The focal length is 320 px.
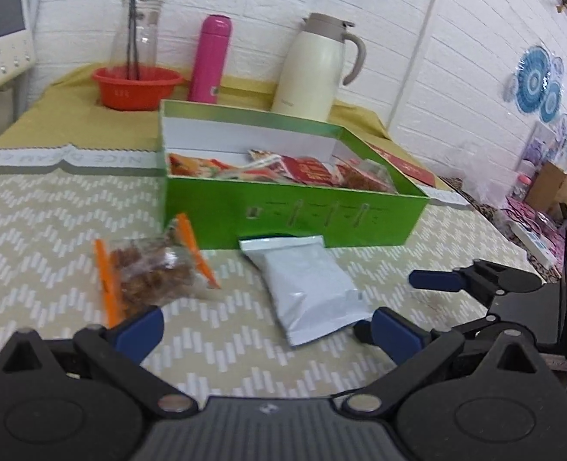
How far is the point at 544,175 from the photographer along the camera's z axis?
1.207m

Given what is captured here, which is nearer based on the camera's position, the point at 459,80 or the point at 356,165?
the point at 356,165

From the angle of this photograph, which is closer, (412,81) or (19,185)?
(19,185)

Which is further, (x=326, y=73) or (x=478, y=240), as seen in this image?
(x=326, y=73)

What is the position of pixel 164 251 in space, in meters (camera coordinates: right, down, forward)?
(-0.077, 0.013, 0.198)

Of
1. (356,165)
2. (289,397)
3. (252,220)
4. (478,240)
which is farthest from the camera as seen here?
(478,240)

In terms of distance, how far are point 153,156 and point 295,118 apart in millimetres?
207

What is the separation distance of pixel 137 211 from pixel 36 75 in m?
0.579

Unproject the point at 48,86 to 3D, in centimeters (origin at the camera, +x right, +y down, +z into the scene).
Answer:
(-51.9, -32.1, 52.2)

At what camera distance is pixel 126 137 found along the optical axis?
16.32 inches

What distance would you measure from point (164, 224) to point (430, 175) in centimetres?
60.6

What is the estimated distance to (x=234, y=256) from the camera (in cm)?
27.9

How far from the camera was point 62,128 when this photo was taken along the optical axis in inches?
15.29

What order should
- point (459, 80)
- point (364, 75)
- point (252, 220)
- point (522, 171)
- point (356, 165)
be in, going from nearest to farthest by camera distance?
1. point (252, 220)
2. point (356, 165)
3. point (364, 75)
4. point (459, 80)
5. point (522, 171)

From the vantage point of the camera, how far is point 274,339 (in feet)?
0.719

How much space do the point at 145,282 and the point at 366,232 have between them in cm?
22.9

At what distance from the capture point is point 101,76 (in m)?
0.479

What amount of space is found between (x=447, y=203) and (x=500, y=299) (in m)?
0.406

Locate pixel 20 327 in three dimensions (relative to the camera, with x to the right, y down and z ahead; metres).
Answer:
(-0.173, 0.064, 0.154)

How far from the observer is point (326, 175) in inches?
17.60

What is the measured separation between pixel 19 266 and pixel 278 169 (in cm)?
29.2

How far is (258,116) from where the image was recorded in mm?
429

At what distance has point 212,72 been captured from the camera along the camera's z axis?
0.586 m
